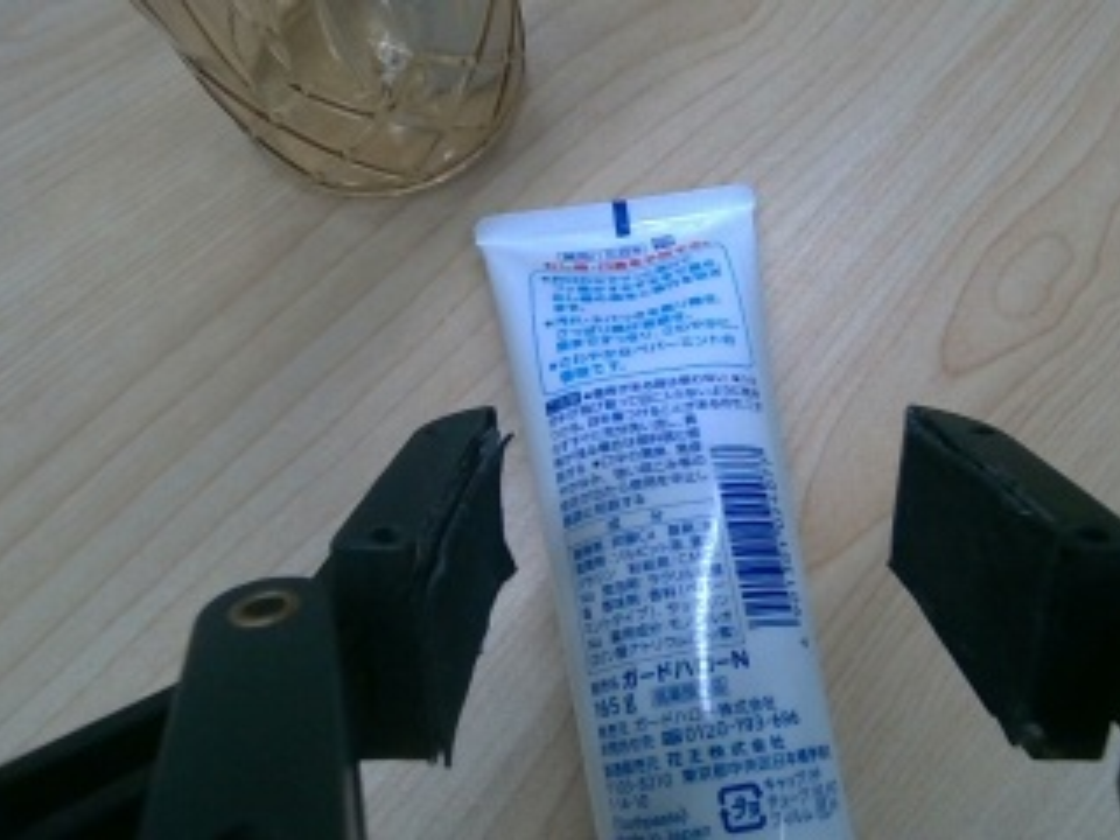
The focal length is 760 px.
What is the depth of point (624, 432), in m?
0.136
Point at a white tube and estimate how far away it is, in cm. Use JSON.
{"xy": [673, 526], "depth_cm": 12.7}
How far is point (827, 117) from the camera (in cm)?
18.4
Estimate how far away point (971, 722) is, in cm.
14.6
